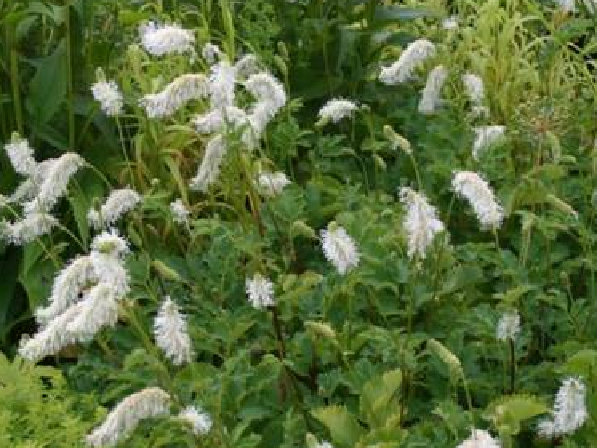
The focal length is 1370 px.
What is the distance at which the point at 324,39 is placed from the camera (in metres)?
3.61

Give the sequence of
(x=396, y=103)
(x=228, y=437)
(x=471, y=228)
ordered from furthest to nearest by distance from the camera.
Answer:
(x=396, y=103), (x=471, y=228), (x=228, y=437)

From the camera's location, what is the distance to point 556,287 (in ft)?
8.82

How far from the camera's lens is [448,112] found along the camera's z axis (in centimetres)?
333

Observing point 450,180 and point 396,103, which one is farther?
point 396,103

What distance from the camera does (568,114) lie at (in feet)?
10.8

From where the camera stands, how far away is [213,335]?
2.45 m

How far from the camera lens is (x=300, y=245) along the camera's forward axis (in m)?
2.94

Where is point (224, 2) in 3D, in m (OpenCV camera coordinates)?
(-0.19, -0.57, 3.53)

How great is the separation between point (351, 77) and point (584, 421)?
5.85 ft

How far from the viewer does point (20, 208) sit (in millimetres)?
3214

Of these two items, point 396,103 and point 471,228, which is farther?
point 396,103

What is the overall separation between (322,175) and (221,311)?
77 cm

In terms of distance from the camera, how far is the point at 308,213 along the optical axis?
2.89m

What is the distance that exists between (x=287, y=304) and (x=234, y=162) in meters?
0.34

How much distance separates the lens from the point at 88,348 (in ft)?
9.09

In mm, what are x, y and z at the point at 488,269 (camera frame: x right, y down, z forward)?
(383, 92, 2764)

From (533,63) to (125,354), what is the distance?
1921 millimetres

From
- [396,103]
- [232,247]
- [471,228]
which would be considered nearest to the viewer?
[232,247]

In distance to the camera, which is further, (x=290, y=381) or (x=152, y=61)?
(x=152, y=61)

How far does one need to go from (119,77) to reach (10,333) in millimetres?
754

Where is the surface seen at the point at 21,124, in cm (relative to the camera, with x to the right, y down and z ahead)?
(-65, -24, 321)

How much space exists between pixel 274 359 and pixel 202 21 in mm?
1637
